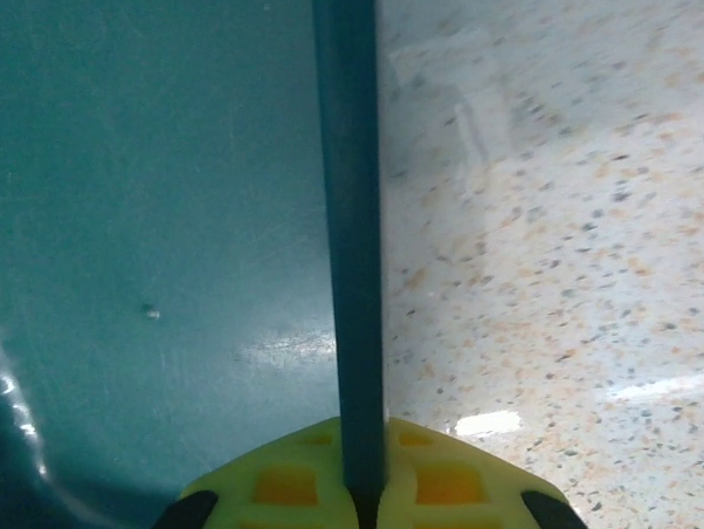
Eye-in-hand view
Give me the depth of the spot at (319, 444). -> Around 7.7 centimeters.
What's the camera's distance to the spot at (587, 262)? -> 14.2 centimeters from the camera.
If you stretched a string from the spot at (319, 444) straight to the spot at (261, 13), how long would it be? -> Roughly 11.4 centimeters.
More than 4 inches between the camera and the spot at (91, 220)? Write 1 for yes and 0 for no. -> 1
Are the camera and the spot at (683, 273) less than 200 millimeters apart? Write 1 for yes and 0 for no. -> 1
